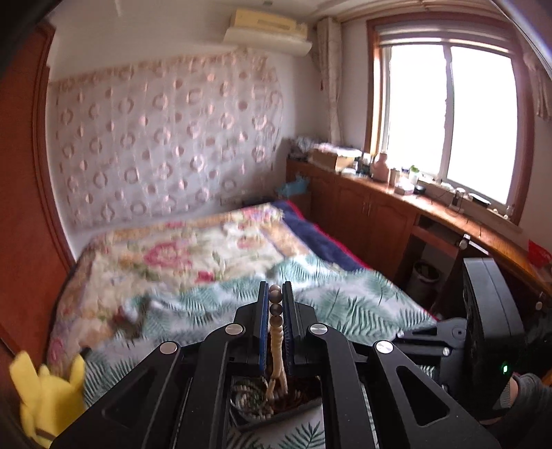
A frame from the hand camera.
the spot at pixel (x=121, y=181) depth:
1.492 meters
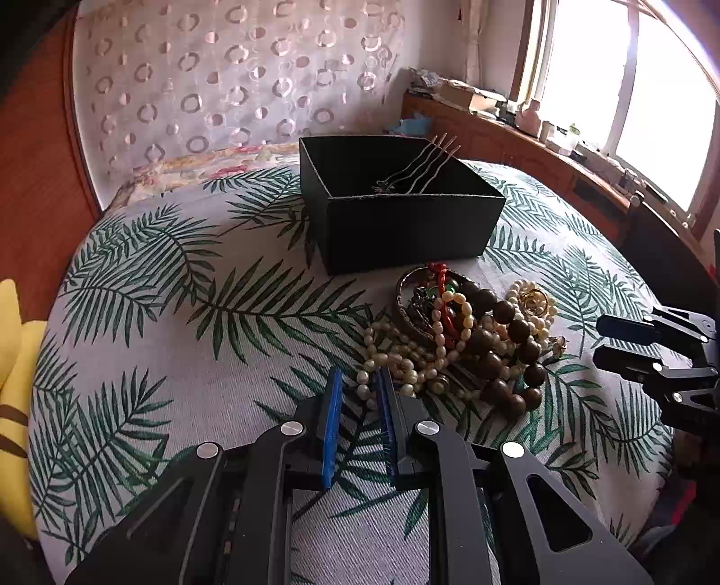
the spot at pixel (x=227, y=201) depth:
0.235 meters
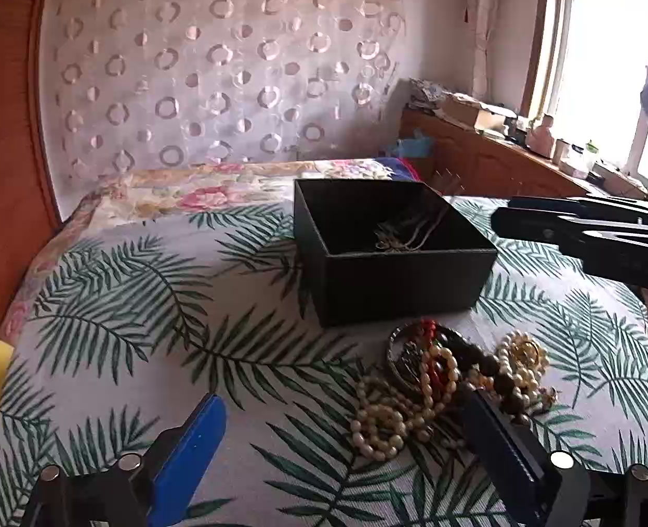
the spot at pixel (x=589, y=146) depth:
1.133 meters
